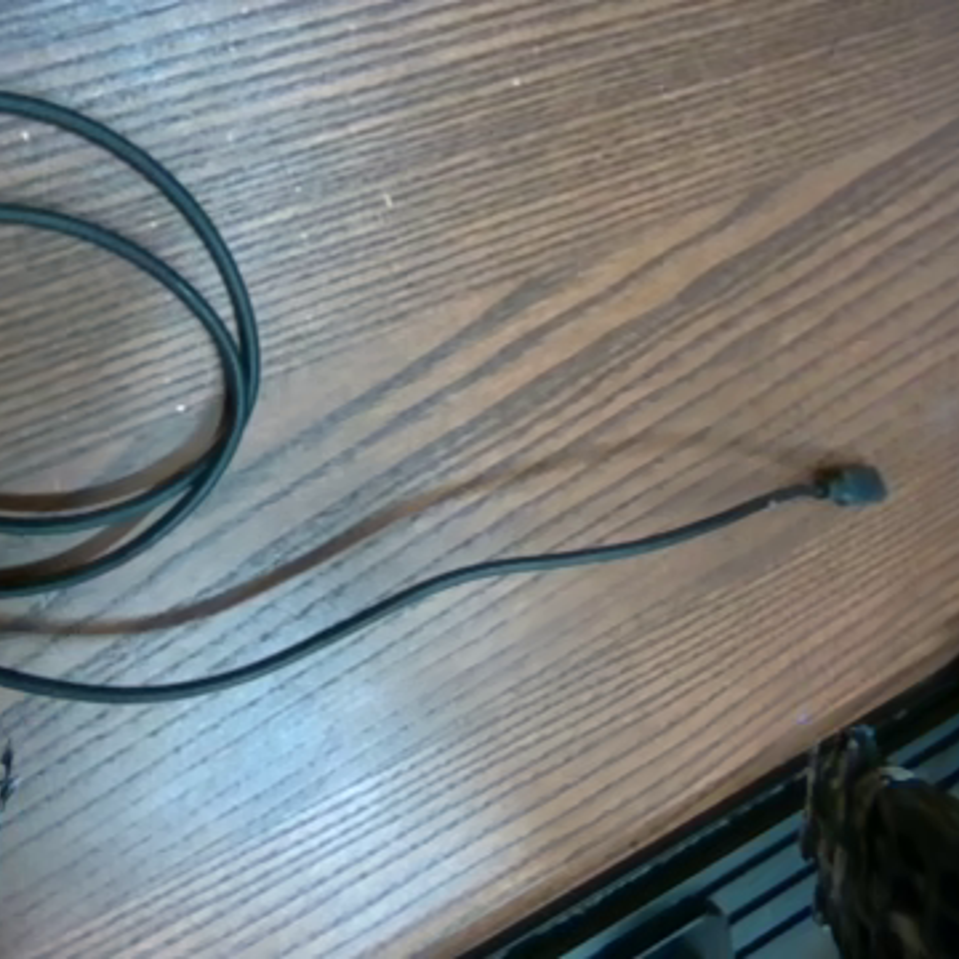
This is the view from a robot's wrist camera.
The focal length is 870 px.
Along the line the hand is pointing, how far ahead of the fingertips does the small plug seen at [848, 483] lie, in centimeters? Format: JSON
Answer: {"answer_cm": 17.9}
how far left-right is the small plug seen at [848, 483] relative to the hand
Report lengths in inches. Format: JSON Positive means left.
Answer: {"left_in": -5.6}
